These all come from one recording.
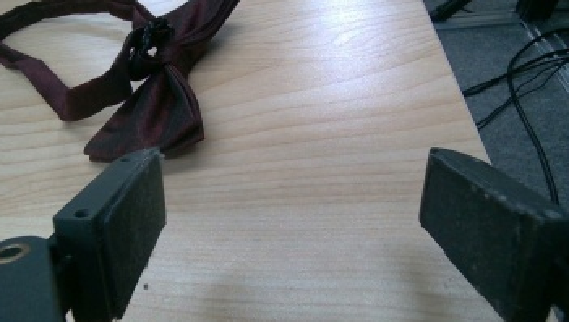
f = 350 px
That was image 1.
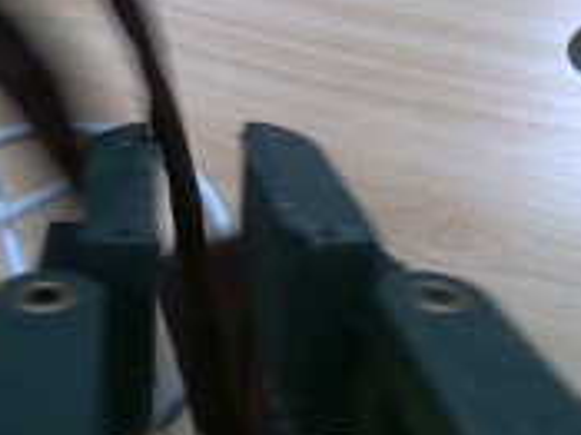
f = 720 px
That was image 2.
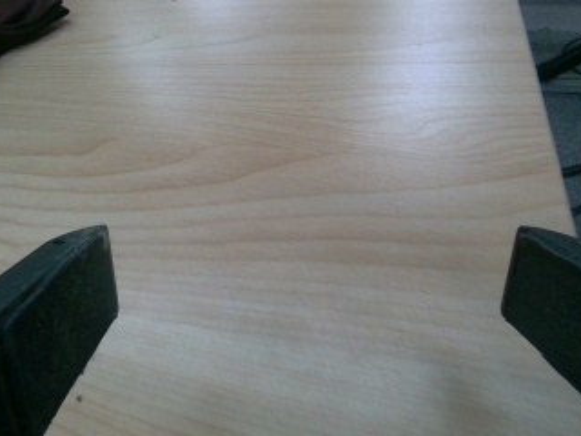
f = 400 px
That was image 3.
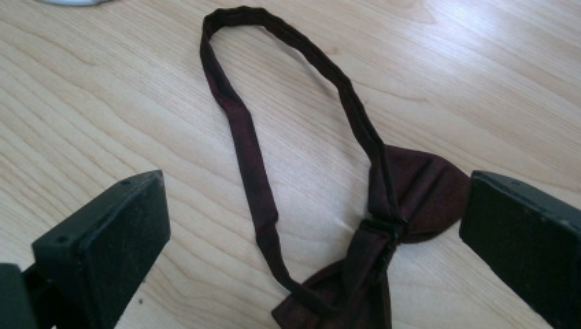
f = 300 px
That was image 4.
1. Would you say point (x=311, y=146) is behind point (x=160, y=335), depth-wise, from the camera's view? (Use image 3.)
yes
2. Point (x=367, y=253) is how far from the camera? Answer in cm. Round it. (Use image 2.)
~8cm
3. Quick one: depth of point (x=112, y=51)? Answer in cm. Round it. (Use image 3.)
~24cm
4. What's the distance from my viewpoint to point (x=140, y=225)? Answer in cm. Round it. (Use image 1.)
~8cm
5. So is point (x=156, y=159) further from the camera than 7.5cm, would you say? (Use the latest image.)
yes
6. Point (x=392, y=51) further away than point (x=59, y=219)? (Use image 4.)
yes
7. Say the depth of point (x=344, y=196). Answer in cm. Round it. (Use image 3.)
~16cm
